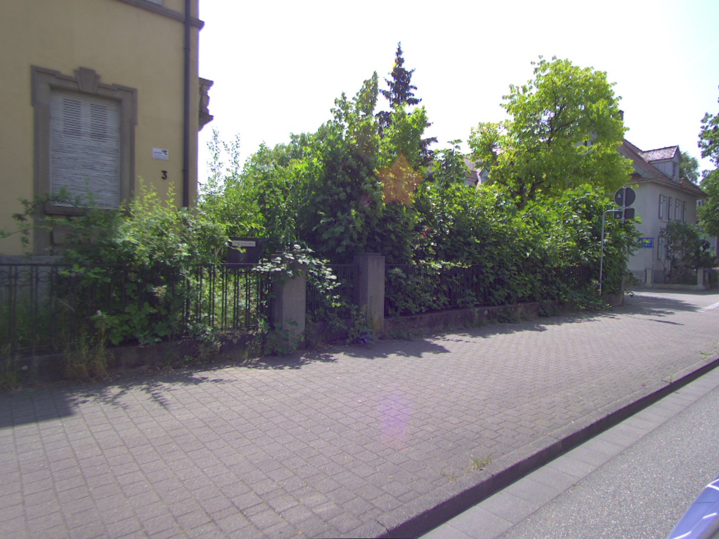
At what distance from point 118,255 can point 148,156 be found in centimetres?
391

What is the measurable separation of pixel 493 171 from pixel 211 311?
63.1ft

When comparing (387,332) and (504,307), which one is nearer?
(387,332)

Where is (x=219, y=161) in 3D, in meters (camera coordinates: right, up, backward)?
(-3.69, 2.72, -11.72)

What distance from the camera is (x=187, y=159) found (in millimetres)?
9111

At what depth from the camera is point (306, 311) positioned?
713 cm

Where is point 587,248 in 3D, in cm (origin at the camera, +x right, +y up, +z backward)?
(757, 69, -1476)

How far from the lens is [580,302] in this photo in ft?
42.6

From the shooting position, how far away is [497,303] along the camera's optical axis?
10434 millimetres

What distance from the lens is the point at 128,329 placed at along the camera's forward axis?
5.45 meters

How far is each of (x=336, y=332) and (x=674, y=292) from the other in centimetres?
2321

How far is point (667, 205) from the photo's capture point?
101 feet

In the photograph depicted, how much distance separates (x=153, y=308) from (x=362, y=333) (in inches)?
132

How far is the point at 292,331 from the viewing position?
661 centimetres

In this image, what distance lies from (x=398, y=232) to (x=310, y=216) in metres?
2.32

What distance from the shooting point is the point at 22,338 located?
5.10 metres

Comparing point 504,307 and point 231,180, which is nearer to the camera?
point 504,307

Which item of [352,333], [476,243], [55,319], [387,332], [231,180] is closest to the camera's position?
[55,319]

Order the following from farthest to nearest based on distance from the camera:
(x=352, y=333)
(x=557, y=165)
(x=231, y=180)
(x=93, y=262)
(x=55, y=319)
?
(x=557, y=165)
(x=231, y=180)
(x=352, y=333)
(x=55, y=319)
(x=93, y=262)

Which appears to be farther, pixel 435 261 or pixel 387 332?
pixel 435 261

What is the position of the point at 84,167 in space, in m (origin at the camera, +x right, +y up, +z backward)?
(-5.05, 1.80, -8.23)

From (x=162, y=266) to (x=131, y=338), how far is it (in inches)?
37.7

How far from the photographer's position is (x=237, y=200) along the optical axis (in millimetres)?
10761
